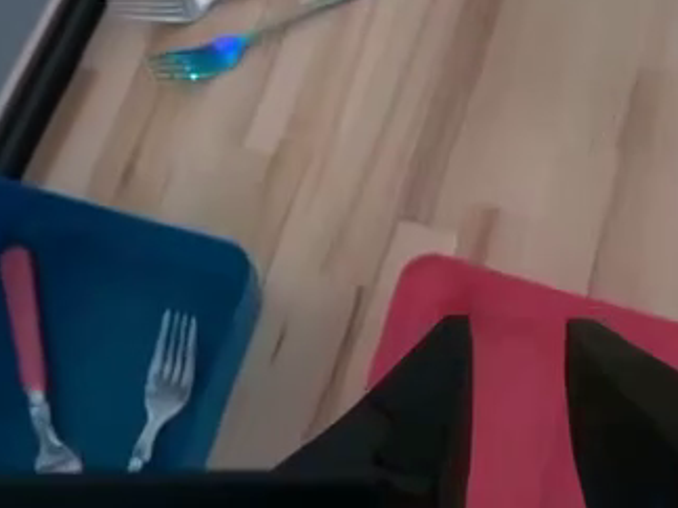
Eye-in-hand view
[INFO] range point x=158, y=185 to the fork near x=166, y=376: 12.9 cm
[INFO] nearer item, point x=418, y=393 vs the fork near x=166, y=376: Point x=418, y=393
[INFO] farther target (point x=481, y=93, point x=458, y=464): Point x=481, y=93
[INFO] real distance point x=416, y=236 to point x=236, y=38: 19.4 cm
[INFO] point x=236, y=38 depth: 50.4 cm
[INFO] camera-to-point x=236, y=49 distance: 50.2 cm
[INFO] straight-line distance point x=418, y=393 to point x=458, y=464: 0.9 cm
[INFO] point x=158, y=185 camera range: 48.7 cm
